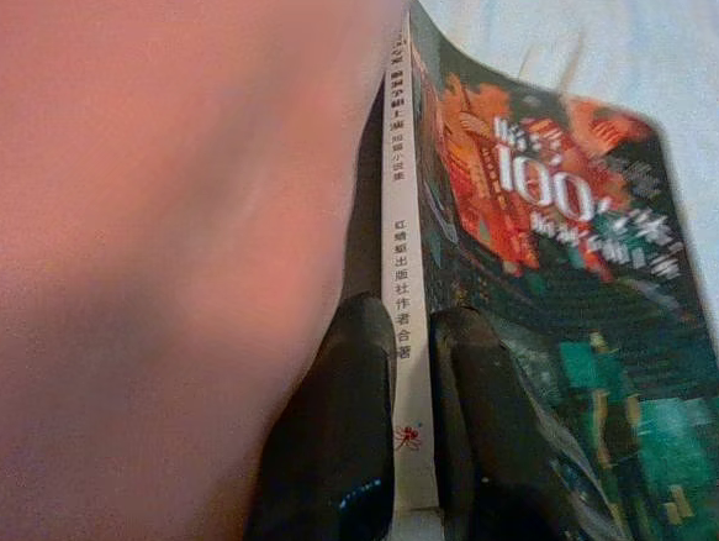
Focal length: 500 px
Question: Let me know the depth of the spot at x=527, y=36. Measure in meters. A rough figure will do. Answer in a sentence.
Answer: The distance from the camera to the spot at x=527, y=36 is 0.24 meters.

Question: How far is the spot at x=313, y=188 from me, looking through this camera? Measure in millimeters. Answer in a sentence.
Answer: The estimated depth of the spot at x=313, y=188 from the camera is 97 millimeters.

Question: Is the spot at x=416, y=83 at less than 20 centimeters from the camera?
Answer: yes

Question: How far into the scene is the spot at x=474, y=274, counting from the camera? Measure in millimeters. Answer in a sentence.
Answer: The camera sees the spot at x=474, y=274 at a depth of 150 millimeters.

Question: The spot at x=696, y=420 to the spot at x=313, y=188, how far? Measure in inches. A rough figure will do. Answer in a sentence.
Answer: The Euclidean distance from the spot at x=696, y=420 to the spot at x=313, y=188 measures 5 inches.

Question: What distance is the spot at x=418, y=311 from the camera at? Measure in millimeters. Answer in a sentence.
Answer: The camera sees the spot at x=418, y=311 at a depth of 93 millimeters.

